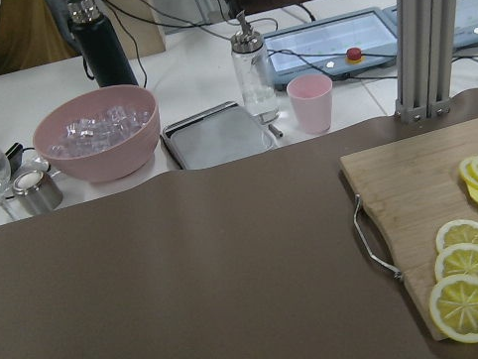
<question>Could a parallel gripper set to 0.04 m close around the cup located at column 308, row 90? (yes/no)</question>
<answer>no</answer>
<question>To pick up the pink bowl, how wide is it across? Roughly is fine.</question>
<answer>around 0.18 m</answer>
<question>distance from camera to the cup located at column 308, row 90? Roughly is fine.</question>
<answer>around 0.77 m</answer>
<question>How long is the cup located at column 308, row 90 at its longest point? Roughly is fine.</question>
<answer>around 0.10 m</answer>
